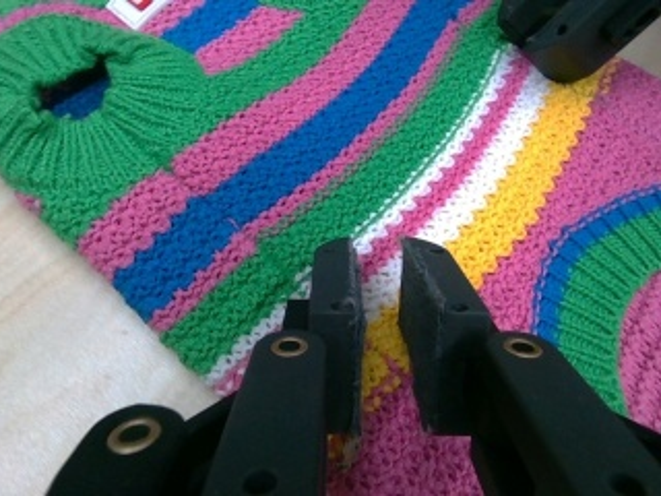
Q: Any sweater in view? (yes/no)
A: Yes
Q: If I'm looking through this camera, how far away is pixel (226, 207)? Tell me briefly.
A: That's 10.5 cm.
